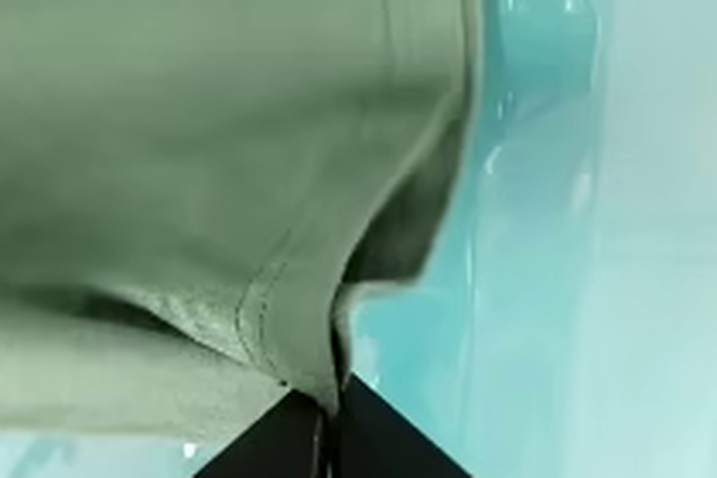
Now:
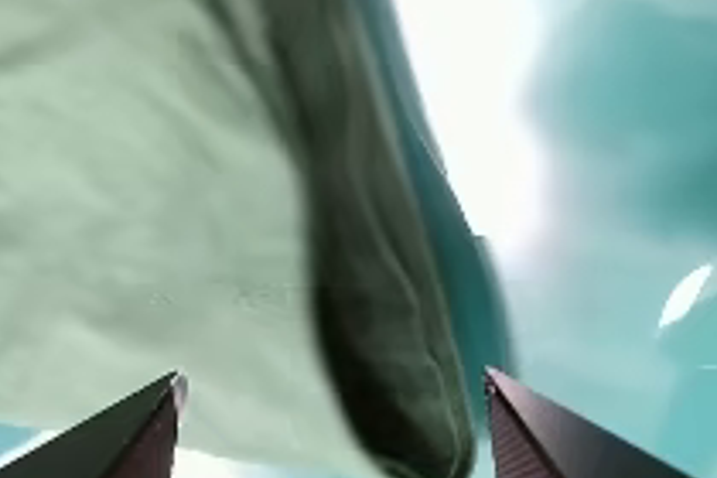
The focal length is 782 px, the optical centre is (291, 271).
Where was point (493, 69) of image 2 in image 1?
out of view
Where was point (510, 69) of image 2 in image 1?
out of view
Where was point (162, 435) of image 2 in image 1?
on the gripper
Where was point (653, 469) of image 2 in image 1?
on the gripper
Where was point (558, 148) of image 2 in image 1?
out of view
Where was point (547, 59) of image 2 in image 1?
out of view
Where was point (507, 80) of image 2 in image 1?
out of view
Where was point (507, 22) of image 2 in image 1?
out of view
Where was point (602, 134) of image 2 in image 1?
out of view
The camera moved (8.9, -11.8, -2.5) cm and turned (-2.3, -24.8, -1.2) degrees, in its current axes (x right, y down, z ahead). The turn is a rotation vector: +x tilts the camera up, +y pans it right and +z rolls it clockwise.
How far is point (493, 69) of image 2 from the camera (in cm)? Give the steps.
Match in image 1: out of view, so can't triangulate
Estimated depth ~ 18.6 cm
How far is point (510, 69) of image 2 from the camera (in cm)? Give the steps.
Match in image 1: out of view, so can't triangulate
Estimated depth ~ 18.5 cm
